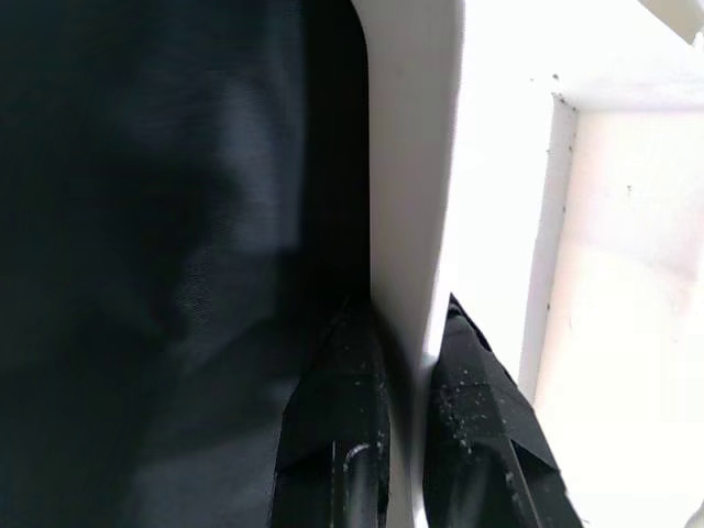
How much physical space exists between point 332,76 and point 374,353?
5.6 cm

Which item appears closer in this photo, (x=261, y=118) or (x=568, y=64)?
(x=261, y=118)

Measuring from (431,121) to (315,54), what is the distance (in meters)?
0.04

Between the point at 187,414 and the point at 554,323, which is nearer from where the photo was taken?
the point at 187,414

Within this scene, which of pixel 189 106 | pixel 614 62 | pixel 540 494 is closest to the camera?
pixel 540 494

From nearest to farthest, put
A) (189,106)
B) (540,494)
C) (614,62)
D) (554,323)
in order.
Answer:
(540,494) → (189,106) → (614,62) → (554,323)

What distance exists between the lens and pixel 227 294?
0.304ft

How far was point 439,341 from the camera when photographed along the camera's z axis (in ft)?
0.23

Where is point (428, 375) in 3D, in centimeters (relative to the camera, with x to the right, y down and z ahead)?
(1.2, 1.8, 7.2)

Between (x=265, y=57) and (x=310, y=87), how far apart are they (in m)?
0.01

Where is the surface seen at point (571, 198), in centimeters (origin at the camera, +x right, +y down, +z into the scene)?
(9.1, -2.7, 18.9)

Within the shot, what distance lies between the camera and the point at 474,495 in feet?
0.20

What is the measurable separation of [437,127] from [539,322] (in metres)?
0.16

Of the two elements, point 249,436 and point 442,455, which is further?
point 249,436

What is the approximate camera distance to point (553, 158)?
17.5 cm

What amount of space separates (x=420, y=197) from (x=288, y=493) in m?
0.04

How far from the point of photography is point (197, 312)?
92 mm

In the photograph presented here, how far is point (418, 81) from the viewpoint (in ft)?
0.22

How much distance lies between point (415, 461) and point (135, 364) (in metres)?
0.06

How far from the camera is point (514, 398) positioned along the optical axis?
0.07 metres

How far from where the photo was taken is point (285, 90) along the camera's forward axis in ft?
0.28

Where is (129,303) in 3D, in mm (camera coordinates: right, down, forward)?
(-44, 8, 86)

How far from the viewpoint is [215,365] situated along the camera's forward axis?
9.7cm
